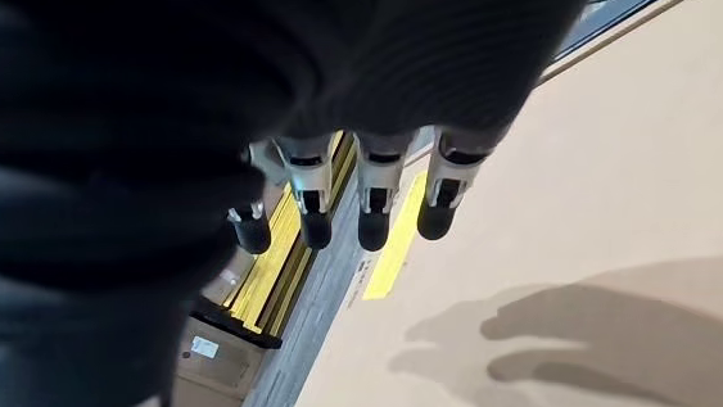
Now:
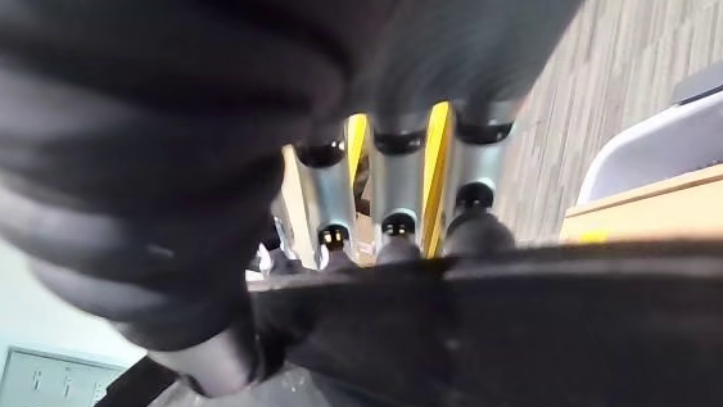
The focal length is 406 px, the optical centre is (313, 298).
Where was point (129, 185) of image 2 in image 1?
on the gripper
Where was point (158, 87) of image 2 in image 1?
on the gripper
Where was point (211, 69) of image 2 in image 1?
on the gripper
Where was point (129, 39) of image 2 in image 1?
on the gripper
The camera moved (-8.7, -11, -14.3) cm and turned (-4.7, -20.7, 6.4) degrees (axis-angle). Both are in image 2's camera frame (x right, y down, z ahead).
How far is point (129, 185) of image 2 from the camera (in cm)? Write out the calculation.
Same point in image 1: it moves with the camera, so can't triangulate
Depth ≈ 7.1 cm
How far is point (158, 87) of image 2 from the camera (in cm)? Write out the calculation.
Same point in image 1: it moves with the camera, so can't triangulate
Depth ≈ 6.4 cm
